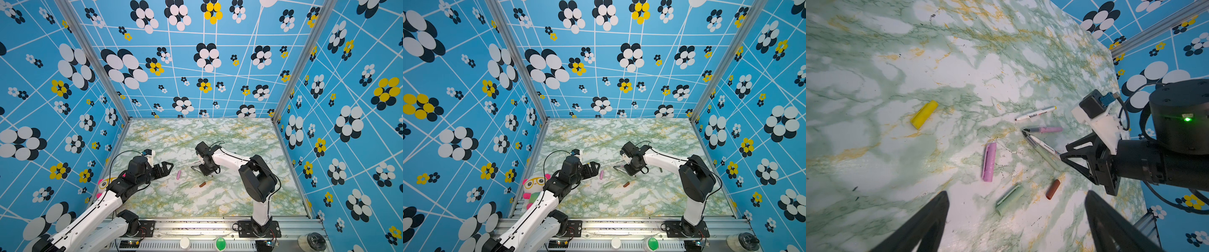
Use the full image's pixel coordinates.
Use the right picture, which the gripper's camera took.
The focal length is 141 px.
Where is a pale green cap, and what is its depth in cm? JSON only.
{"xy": [1010, 199], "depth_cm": 23.2}
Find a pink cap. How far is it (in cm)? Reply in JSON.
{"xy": [988, 162], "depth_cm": 22.5}
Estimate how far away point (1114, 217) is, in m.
0.071
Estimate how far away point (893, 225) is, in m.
0.157
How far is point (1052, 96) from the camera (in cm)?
36.8
